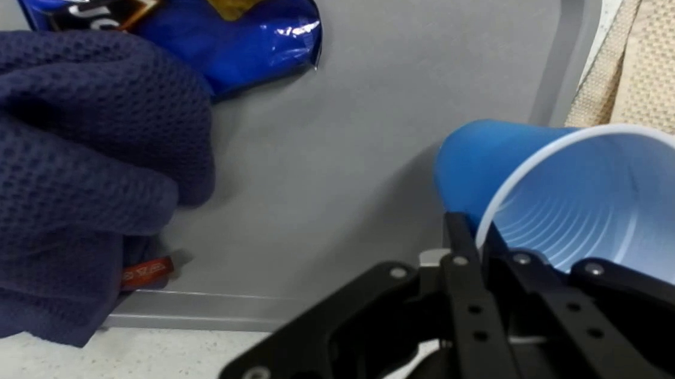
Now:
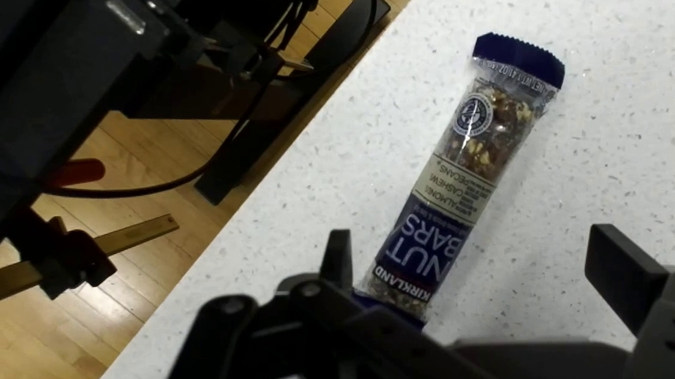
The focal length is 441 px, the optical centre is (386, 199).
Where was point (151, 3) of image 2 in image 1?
out of view
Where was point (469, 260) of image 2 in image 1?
out of view
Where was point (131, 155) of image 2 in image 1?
out of view
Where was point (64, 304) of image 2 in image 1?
out of view
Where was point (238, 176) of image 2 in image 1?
out of view
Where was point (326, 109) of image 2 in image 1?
out of view
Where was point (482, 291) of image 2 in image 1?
out of view
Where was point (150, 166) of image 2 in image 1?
out of view
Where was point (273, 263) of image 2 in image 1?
out of view
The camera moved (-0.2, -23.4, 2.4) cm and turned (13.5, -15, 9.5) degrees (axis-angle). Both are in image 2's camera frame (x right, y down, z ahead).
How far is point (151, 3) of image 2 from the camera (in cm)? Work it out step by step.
Same point in image 1: out of view, so can't triangulate
Depth by eye ~ 18.0 cm
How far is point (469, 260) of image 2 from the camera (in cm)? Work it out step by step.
Same point in image 1: out of view, so can't triangulate
Depth by eye ~ 23.4 cm
